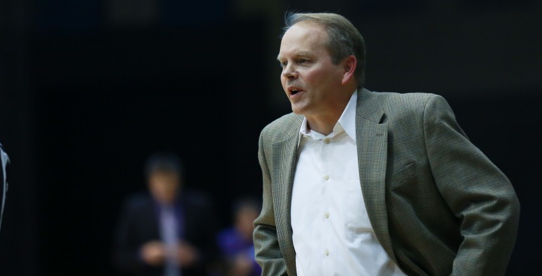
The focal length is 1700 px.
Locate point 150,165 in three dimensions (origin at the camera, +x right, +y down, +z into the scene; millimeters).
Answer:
(-1372, 313, 19441)

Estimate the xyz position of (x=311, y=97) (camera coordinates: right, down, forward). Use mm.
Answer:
(129, -128, 5412)

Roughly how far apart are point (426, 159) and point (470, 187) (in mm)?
198

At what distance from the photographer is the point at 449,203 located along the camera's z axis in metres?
5.09

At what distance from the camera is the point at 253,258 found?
16.0m

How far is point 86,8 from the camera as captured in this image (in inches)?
771

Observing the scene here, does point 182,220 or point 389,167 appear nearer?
point 389,167

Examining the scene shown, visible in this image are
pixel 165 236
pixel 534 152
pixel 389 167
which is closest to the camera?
pixel 389 167

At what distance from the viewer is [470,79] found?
17.0 m

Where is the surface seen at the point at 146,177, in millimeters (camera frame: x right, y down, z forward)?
(-1478, 471, 20299)

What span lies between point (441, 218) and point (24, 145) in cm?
1476

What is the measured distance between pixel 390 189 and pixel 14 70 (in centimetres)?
1471

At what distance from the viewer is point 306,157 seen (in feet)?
18.4

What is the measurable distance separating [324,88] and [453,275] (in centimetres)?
80

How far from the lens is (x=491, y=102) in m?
17.0

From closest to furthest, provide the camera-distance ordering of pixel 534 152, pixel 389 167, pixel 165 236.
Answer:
pixel 389 167
pixel 165 236
pixel 534 152

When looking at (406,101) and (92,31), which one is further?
(92,31)

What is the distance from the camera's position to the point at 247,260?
16042 millimetres

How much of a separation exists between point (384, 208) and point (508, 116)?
39.7 feet

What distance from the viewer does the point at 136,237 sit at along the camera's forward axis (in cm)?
1397

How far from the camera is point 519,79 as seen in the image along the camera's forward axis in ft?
55.5

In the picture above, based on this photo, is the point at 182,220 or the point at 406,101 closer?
the point at 406,101

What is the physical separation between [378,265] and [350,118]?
54 centimetres
